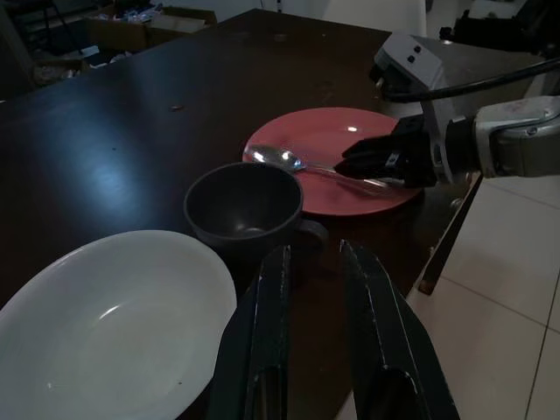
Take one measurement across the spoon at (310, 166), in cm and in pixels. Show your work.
Actual size ≈ 16.6 cm
Edges: (246, 148), (384, 188)
Size in the image = √((384 - 246)² + (188 - 148)²) = 144 px
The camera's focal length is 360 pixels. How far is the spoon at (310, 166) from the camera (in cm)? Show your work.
Depth = focal length × actual size / size in the image = 360 × 16.6 / 144 = 41.5 cm
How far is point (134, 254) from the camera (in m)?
0.276
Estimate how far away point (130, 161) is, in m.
0.460
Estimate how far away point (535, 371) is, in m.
0.888
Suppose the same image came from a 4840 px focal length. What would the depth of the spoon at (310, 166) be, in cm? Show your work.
Depth = focal length × actual size / size in the image = 4840 × 16.6 / 144 = 557.9 cm
